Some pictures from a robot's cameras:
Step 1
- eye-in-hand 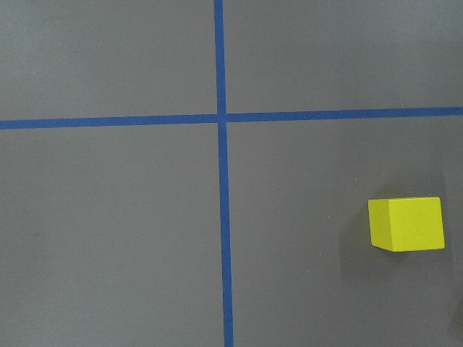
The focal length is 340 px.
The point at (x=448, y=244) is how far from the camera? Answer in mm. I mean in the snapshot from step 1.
367 mm
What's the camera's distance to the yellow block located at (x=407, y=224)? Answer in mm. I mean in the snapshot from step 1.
321 mm
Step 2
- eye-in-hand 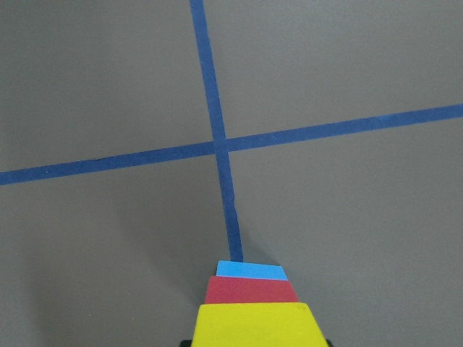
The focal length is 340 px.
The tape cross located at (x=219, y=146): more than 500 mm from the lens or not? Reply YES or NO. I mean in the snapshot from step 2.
NO
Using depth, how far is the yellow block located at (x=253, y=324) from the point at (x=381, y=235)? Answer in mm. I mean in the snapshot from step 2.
155 mm
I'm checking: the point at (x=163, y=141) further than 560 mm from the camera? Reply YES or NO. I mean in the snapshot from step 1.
NO
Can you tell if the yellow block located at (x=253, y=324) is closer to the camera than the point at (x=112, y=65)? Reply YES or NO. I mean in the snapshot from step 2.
YES
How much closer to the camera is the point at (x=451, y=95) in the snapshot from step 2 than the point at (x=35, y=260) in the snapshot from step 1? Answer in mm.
111 mm
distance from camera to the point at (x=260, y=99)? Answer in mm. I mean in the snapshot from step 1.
379 mm
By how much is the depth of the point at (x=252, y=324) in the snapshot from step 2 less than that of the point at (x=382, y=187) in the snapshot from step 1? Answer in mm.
224 mm
